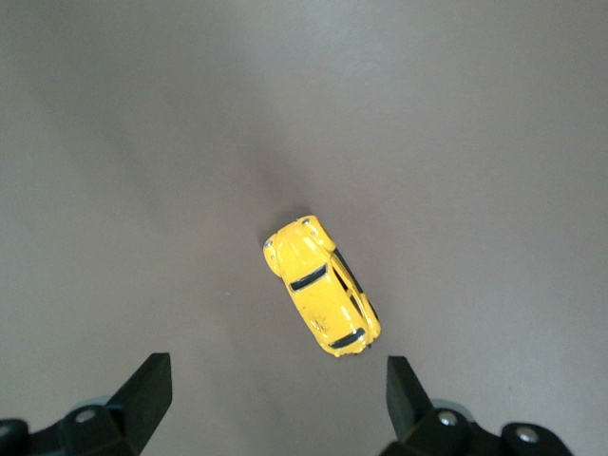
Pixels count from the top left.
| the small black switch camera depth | Not in this picture. |
| camera depth of point (457, 216) | 25.7cm. |
| camera range to the car | 24.2cm. |
| dist point (291, 418) to point (366, 122) | 23.6cm. |
